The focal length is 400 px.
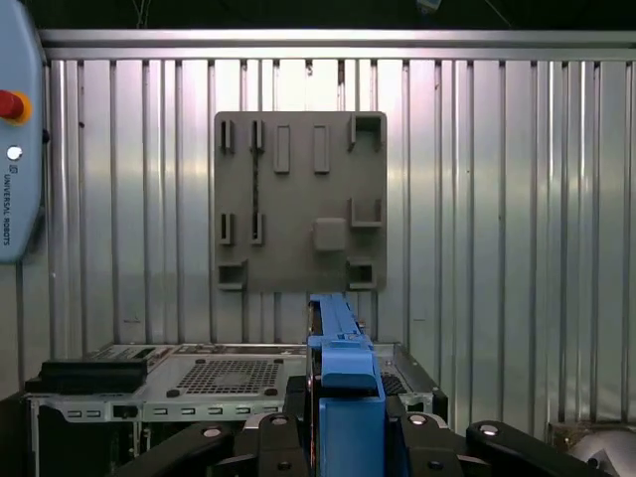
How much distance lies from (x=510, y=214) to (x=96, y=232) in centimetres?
51.3

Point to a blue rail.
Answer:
(333, 329)

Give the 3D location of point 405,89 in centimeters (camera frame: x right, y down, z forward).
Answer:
(11.2, -19.1, 48.9)

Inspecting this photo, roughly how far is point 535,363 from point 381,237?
0.253 meters

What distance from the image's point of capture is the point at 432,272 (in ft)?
1.605

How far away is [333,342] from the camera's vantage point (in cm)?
15.3

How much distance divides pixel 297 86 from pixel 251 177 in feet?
0.411

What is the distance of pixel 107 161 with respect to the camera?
0.481 meters

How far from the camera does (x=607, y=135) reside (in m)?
0.489

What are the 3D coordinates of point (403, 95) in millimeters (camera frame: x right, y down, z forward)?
(110, -183, 489)

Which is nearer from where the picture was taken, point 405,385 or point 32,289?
point 405,385

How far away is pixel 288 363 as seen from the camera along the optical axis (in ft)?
1.324

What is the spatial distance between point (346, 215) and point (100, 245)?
305mm

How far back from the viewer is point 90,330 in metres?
0.486

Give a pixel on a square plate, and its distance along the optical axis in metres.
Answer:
(299, 199), 0.476 metres

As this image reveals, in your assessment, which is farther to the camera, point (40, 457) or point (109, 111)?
point (109, 111)

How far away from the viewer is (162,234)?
0.487m

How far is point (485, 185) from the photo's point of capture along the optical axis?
1.603 feet
